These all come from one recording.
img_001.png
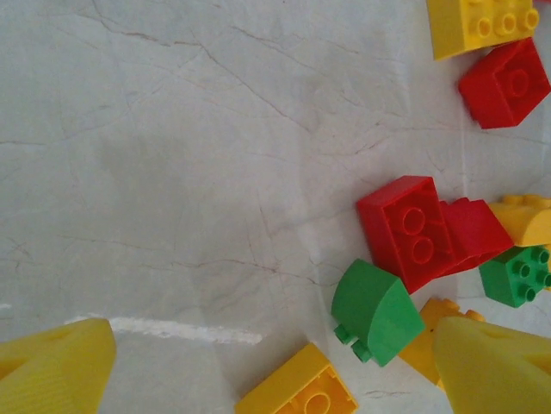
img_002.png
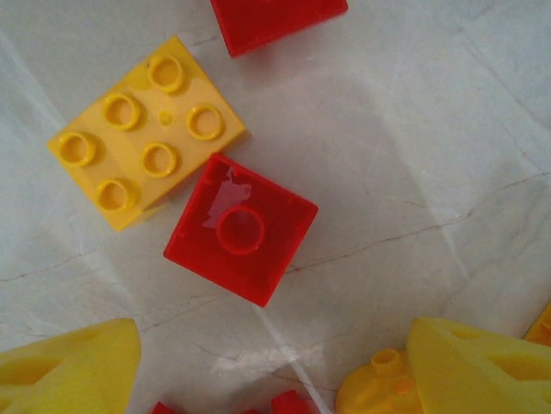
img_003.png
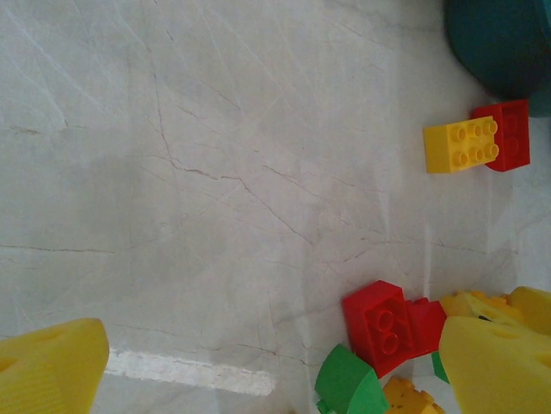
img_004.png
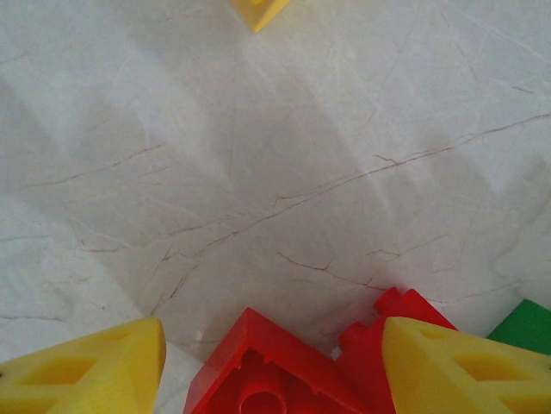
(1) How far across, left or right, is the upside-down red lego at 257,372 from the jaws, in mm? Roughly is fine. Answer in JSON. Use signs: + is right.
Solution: {"right_mm": -4}
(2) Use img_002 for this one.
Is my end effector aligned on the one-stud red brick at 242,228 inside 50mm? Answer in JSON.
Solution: {"result": true}
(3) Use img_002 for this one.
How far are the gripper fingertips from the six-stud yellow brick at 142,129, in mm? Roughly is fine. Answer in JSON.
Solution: {"result_mm": 67}
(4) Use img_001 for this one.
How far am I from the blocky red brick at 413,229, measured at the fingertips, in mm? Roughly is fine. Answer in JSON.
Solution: {"result_mm": 97}
